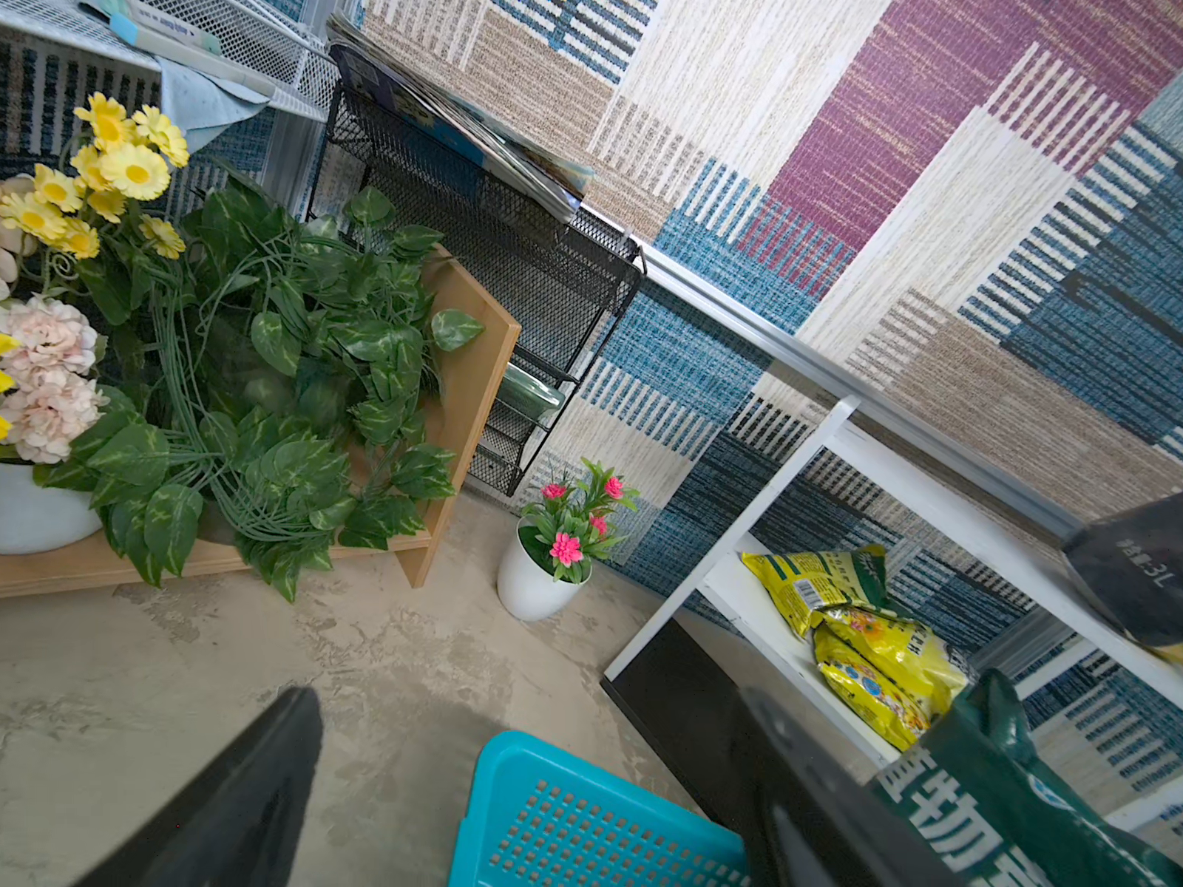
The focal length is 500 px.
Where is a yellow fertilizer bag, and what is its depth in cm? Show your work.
Location: (811, 580)
Opposite edges: (770, 595), (886, 587)
Size in the image = √((886 − 770)² + (595 − 587)²) = 116 px
Physical size ≈ 12.0 cm
Depth = focal length × physical size / size in the image = 500 × 12.0 / 116 = 51.7 cm
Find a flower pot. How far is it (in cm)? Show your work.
Location: (534, 596)
Opposite edges: (500, 563), (561, 608)
Size in the image = √((561 − 500)² + (608 − 563)²) = 76 px
Physical size ≈ 8.4 cm
Depth = focal length × physical size / size in the image = 500 × 8.4 / 76 = 55.3 cm
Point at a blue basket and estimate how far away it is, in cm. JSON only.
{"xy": [560, 823], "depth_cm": 33.7}
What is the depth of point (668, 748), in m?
0.53
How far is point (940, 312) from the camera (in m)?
0.58
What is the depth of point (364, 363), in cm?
36.5
